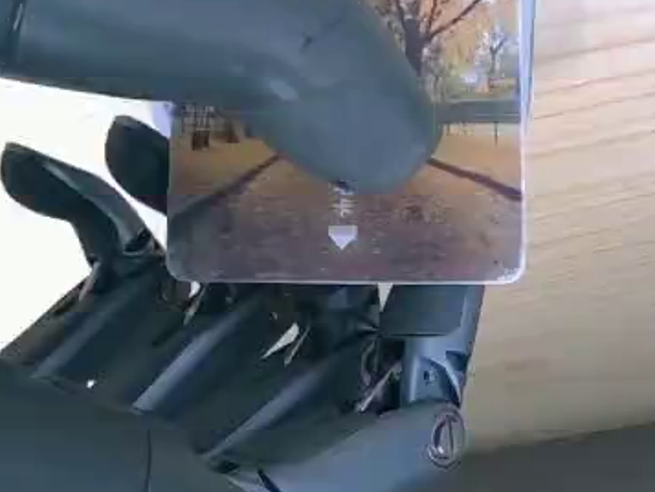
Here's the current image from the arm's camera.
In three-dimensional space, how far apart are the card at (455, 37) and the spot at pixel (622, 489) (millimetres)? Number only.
211

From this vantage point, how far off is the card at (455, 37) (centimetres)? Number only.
12.8

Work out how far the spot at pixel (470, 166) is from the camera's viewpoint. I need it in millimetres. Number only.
129

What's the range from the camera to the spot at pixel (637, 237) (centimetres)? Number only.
24.0

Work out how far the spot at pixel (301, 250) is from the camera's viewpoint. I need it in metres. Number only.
0.132

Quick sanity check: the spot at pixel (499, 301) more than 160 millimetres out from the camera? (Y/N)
Y

